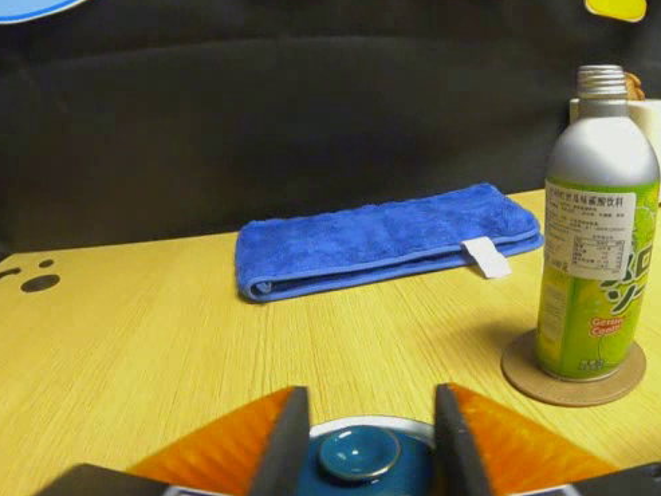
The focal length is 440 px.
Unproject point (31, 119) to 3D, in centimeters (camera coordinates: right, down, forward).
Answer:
(-40.6, -17.4, 44.8)

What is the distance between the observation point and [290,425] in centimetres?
11.9

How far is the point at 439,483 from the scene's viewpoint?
10.9 cm

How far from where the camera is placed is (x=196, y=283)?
46.6 cm

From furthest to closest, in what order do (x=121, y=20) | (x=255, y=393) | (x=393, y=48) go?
(x=393, y=48) > (x=121, y=20) > (x=255, y=393)

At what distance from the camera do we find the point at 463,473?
0.09m

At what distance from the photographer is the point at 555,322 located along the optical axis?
0.21 m

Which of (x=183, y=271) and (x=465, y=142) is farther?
(x=465, y=142)

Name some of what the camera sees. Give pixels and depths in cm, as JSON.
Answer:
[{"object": "light wooden bench", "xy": [118, 362], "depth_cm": 30.9}, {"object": "round brown coaster", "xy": [577, 394], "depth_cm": 20.6}, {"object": "round knob", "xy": [357, 453], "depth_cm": 11.9}, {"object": "folded blue towel", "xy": [384, 239], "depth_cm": 46.9}]

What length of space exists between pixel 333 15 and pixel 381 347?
1.419 ft

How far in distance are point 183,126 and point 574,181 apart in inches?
18.59

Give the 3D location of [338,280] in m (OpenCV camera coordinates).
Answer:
(0.008, 0.037, 0.422)

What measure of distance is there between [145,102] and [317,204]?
286 millimetres

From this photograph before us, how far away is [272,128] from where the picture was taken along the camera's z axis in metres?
0.53

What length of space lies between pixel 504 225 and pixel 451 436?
0.40 metres

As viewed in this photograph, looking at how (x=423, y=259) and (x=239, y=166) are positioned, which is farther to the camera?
(x=239, y=166)

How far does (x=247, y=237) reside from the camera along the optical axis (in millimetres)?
540

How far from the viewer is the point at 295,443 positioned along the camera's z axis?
0.385ft
